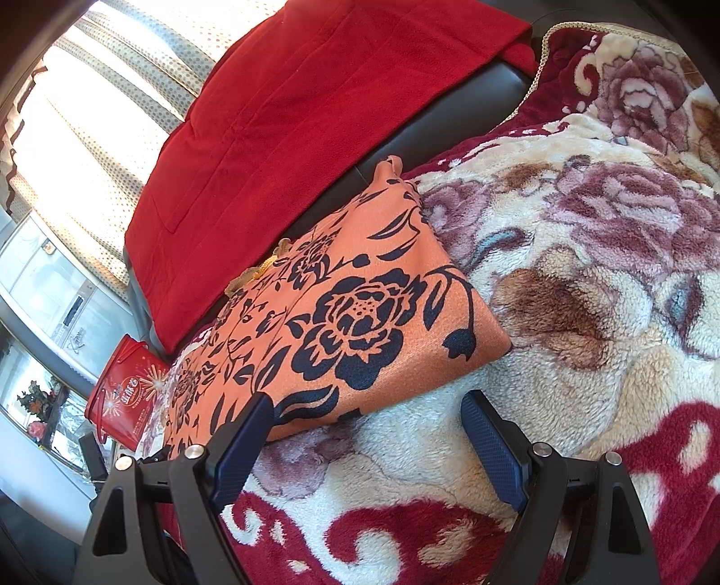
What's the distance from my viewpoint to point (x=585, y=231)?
~10.6 centimeters
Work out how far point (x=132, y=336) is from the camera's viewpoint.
~103.2 centimeters
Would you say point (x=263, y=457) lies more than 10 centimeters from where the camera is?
Yep
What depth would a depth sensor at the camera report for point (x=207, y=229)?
~53.8 centimeters
